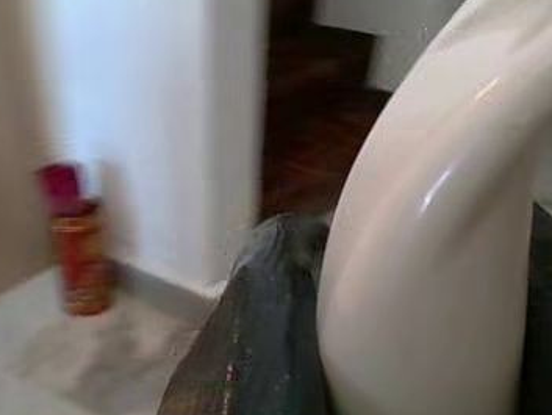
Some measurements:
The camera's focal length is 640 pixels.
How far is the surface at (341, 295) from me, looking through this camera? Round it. about 0.06m
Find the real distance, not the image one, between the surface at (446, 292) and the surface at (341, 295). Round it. about 0.01m
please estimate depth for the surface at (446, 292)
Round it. about 0.05m
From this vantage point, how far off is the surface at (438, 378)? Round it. about 0.06m
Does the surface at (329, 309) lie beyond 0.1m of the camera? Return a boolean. false
